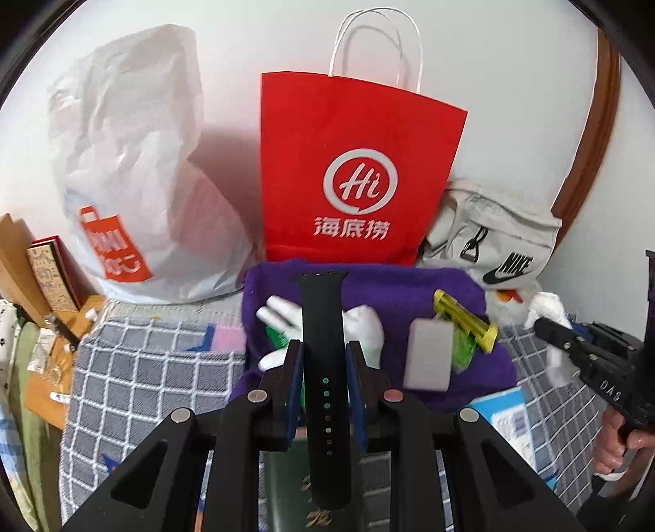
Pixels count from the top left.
Which of these two is further from the camera: the black watch strap seen at (323, 323), the grey sponge block seen at (430, 357)? Return JSON. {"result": "grey sponge block"}
please estimate depth for the white plastic bag seen at (135, 172)
In millimeters, please. Return JSON. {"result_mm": 150}
What's the range from the camera to the purple cloth seen at (470, 372) in millimeters? Return JSON. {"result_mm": 284}
Given the surface at (522, 315) and the red paper bag seen at (356, 163), return the one closer to the camera. Return JSON. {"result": "red paper bag seen at (356, 163)"}
Is the checked blanket seen at (143, 367) or is the surface at (278, 438) the farther one from the camera? Return JSON. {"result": "checked blanket seen at (143, 367)"}
The surface at (396, 89) — depth in millimeters? Return JSON. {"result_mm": 190}
For this image, determine the depth of the surface at (461, 332). In millimeters, please. Return JSON. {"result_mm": 298}
